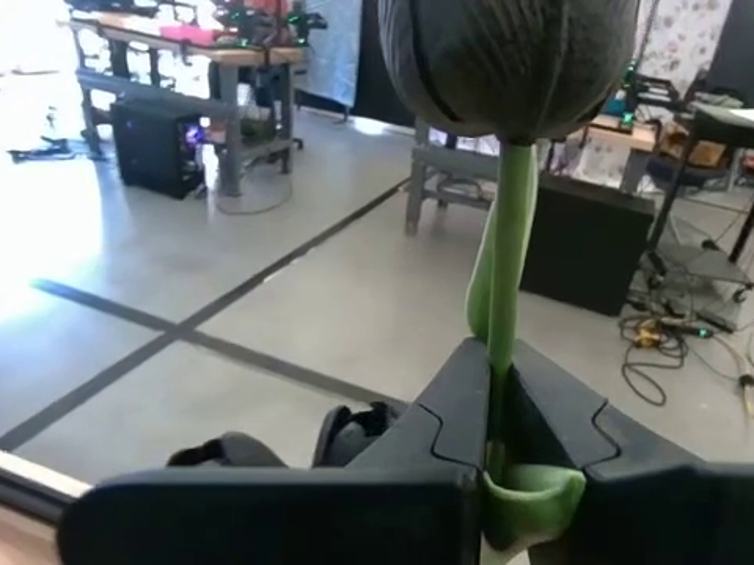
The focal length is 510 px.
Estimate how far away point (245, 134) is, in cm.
317.6
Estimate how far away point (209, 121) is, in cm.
297.0
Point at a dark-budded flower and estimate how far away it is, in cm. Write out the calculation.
Position in the image: (505, 65)
Edge pixels: (390, 72), (621, 72)
Size in the image = 621 - 390 = 231 px
Physical size ≈ 3.9 cm
Distance from the camera = focal length · physical size / size in the image = 510 · 3.9 / 231 = 8.6 cm
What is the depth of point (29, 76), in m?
3.793
